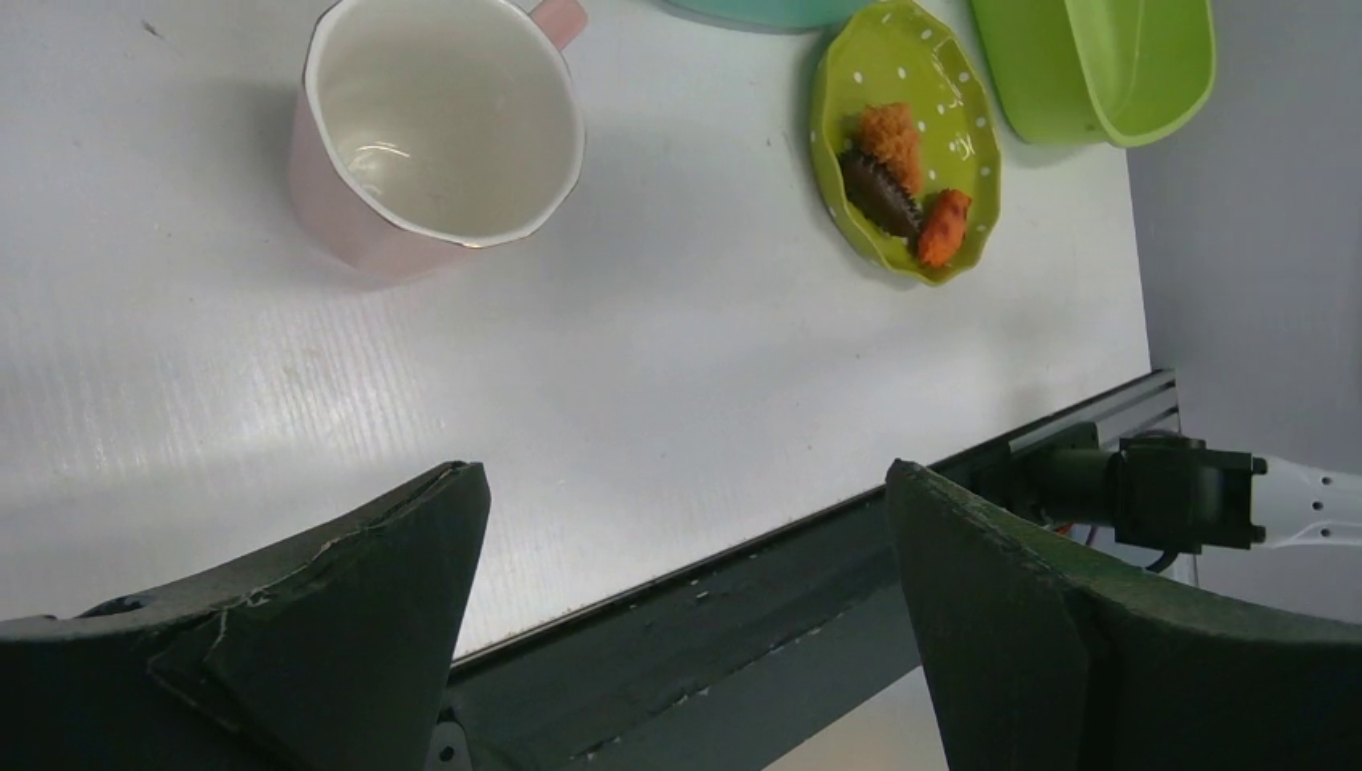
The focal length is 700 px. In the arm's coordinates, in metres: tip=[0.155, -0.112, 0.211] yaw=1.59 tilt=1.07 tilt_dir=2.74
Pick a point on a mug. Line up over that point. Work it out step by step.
Mug: pixel (437, 151)
Going straight down, the gripper lands at: (426, 451)
Offset right in the picture ≈ -0.005 m
Offset up in the picture ≈ 0.126 m
Picture right, in the arm's axes = (cos(yaw), sin(yaw)) = (cos(1.59), sin(1.59)) = (-0.019, 1.000)
Picture up, in the arm's axes = (-sin(yaw), cos(yaw)) = (-1.000, -0.019)
Move = offset right × picture right + offset up × picture up = -0.005 × (-0.019, 1.000) + 0.126 × (-1.000, -0.019) = (-0.126, -0.007) m
Target = tip + move = (0.155, -0.112) + (-0.126, -0.007) = (0.029, -0.119) m
Distance to move = √((-0.126)² + (-0.007)²) = 0.126 m
Lined up already (within 0.02 m)? 0.126 ≥ 0.02, so no
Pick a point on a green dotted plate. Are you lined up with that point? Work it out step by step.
Green dotted plate: pixel (895, 60)
Going straight down, the gripper lands at: (426, 451)
Offset right in the picture ≈ 0.308 m
Offset up in the picture ≈ 0.269 m
Picture right, in the arm's axes = (cos(yaw), sin(yaw)) = (cos(1.59), sin(1.59)) = (-0.019, 1.000)
Picture up, in the arm's axes = (-sin(yaw), cos(yaw)) = (-1.000, -0.019)
Move = offset right × picture right + offset up × picture up = 0.308 × (-0.019, 1.000) + 0.269 × (-1.000, -0.019) = (-0.275, 0.303) m
Target = tip + move = (0.155, -0.112) + (-0.275, 0.303) = (-0.120, 0.191) m
Distance to move = √((-0.275)² + 0.303²) = 0.409 m
Lined up (within 0.02 m)? 0.409 ≥ 0.02, so no
